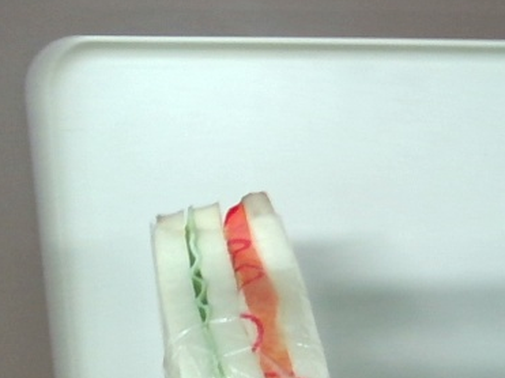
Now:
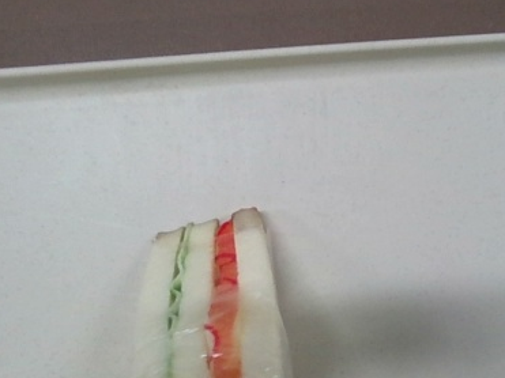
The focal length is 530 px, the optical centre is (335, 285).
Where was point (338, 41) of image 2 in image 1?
[440, 37]
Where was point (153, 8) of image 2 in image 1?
[319, 3]
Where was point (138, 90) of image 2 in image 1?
[302, 58]
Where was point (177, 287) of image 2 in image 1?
moved
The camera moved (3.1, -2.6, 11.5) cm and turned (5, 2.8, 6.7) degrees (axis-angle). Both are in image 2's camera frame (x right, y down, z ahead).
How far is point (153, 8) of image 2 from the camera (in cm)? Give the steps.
In image 1: (319, 3)
Lens distortion: small
With the camera's turn undone = (319, 3) rotated by (-5, -2.8, -6.7) degrees = (265, 64)
Parallax in x = 265 − 153 = 112 px
Pixels from centre = 265 − 335 = -70 px
Depth = (focal length × move right − pixels from centre × move ahead) / parallax = (530 × 3.1 − (-70) × 11.5) / 112 = (1643 − (-805)) / 112 = 2448 / 112 = 21.9 cm
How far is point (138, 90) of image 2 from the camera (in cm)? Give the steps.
In image 1: (302, 58)
Lens distortion: small
With the camera's turn undone = (302, 58) rotated by (-5, -2.8, -6.7) degrees = (254, 116)
Parallax in x = 254 − 138 = 116 px
Pixels from centre = 254 − 335 = -81 px
Depth = (focal length × move right − pixels from centre × move ahead) / parallax = (530 × 3.1 − (-81) × 11.5) / 116 = (1643 − (-931.5)) / 116 = 2574.5 / 116 = 22.2 cm
